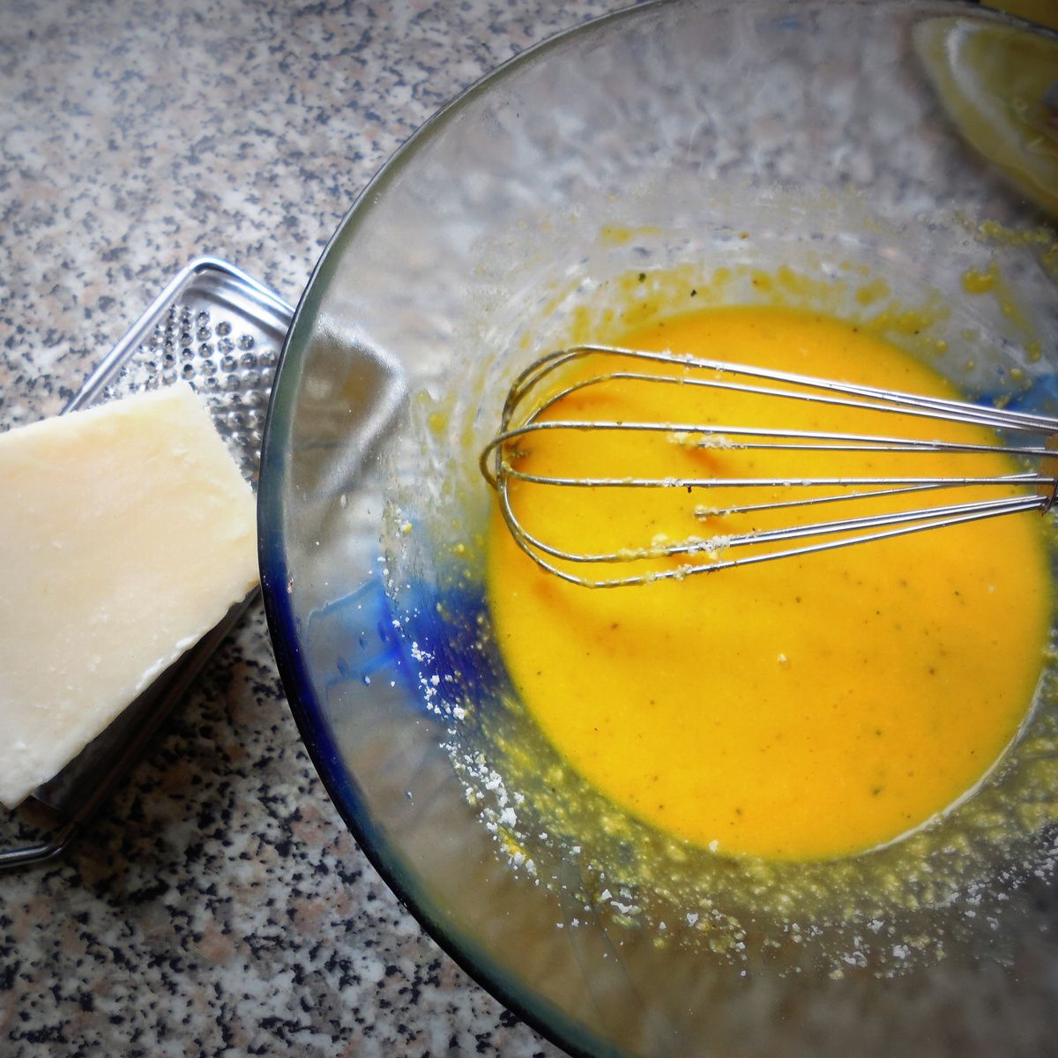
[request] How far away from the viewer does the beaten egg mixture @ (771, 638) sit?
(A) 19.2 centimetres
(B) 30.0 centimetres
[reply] B
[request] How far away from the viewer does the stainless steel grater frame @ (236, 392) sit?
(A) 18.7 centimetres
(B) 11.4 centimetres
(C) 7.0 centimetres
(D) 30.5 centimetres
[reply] D
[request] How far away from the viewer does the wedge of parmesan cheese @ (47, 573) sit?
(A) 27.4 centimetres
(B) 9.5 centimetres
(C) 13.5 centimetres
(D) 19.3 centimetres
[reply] A
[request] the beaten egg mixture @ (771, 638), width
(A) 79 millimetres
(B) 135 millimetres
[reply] B
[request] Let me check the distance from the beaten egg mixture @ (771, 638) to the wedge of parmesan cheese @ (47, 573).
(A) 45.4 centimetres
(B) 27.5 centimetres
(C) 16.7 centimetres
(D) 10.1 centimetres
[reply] C
